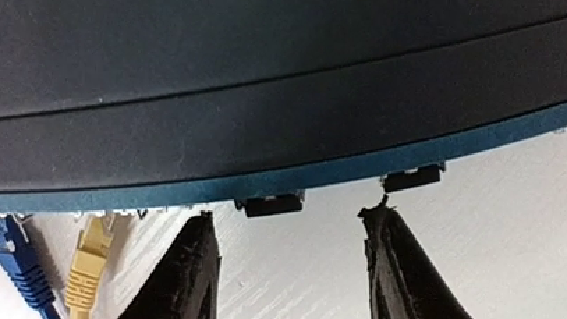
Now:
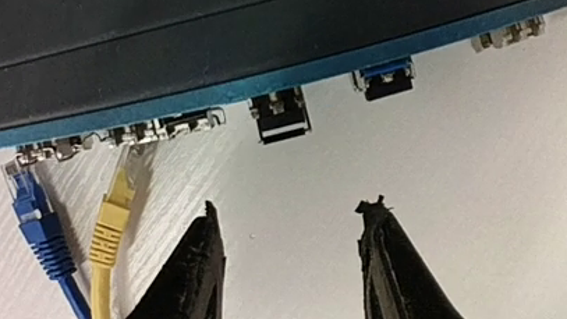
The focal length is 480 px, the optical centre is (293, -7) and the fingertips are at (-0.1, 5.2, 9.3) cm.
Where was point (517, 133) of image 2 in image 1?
[549, 195]
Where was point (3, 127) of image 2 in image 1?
out of view
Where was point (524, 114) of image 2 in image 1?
[560, 175]
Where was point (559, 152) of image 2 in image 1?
out of view
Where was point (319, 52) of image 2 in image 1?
[326, 153]
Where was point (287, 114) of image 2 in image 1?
[280, 201]
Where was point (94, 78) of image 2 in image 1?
[48, 153]
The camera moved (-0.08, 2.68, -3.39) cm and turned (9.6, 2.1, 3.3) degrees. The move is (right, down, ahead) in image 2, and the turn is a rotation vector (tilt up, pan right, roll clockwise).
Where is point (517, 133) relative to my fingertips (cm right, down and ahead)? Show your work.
Same point in image 1: (549, 195)
Lens distortion: too large to triangulate
Depth by eye ≈ 14.4 cm
Right of the camera ≈ 7.5 cm
Down from the camera ≈ 4.7 cm
Offset = (right, down, depth) − fingertips = (7.5, 4.7, 14.4) − (-0.1, 5.2, 9.3) = (7.6, -0.5, 5.1) cm
Is that point where the fingertips would close? no
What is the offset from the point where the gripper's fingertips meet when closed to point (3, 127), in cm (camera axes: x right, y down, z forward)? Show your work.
Same point in image 1: out of view, so can't triangulate
Depth by eye ≈ 10.4 cm
Right of the camera ≈ -7.4 cm
Down from the camera ≈ 3.4 cm
Offset = (right, down, depth) − fingertips = (-7.4, 3.4, 10.4) − (-0.1, 5.2, 9.3) = (-7.3, -1.8, 1.1) cm
Is that point where the fingertips would close? no
